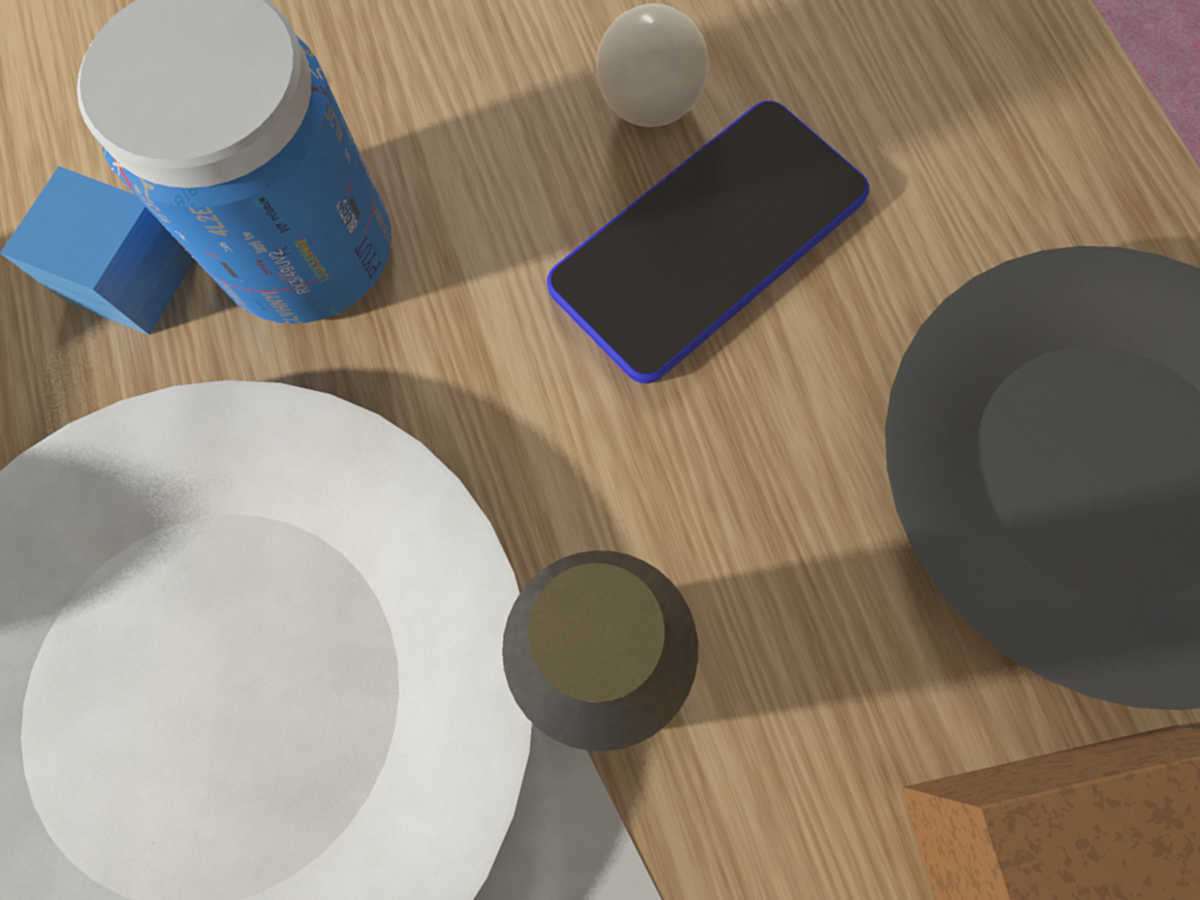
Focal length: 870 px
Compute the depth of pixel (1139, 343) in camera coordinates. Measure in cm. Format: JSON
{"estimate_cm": 38.9}
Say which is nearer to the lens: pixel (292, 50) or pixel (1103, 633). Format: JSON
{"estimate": "pixel (292, 50)"}
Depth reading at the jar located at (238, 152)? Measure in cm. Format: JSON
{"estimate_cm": 29.1}
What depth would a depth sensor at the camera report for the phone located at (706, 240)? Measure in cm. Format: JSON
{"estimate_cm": 40.4}
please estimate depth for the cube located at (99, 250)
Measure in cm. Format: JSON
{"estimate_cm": 36.5}
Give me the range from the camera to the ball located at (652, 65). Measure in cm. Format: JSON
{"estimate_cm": 38.6}
